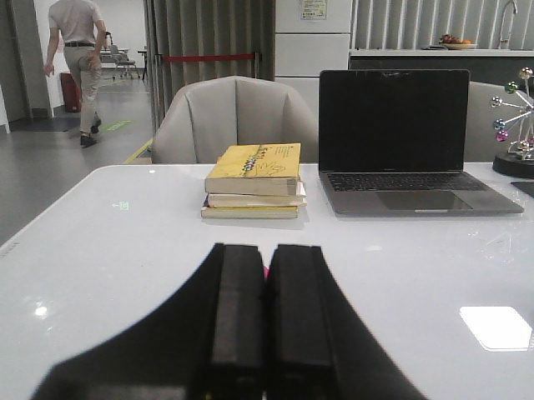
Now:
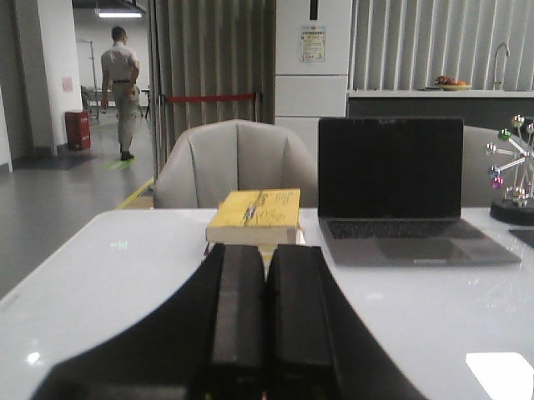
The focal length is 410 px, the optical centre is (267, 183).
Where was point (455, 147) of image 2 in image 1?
[461, 99]
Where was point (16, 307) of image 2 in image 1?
[15, 253]
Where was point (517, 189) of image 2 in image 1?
[522, 142]
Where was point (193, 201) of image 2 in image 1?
[192, 156]
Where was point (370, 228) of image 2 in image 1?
[371, 182]
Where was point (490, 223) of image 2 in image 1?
[492, 176]
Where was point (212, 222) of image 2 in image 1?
[211, 173]
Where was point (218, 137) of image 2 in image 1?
[216, 93]
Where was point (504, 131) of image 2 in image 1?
[511, 83]
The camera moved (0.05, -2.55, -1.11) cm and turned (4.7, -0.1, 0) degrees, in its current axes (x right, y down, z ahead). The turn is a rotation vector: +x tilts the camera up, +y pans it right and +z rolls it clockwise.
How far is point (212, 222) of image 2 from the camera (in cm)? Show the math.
In image 1: (211, 173)
Lens distortion: small
Without the rotation = (211, 173) rotated by (-4.7, 0.1, 0) degrees = (212, 207)
Disparity in y = 207 − 222 = -15 px
Pixels from centre = 207 − 183 = 24 px
Depth = (focal length × move down − pixels from centre × move ahead) ÷ disparity = (410 × (-2.55) − 24 × (-1.11)) ÷ (-15) = (-1045.5 − (-26.64)) ÷ (-15) = -1018.86 ÷ (-15) = 67.9 cm
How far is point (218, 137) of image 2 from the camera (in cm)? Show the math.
In image 1: (216, 93)
Lens distortion: small
Without the rotation = (216, 93) rotated by (-4.7, 0.1, 0) degrees = (217, 128)
Disparity in y = 128 − 137 = -9 px, too small to triangulate
Estimated depth ≈ 114.6 cm
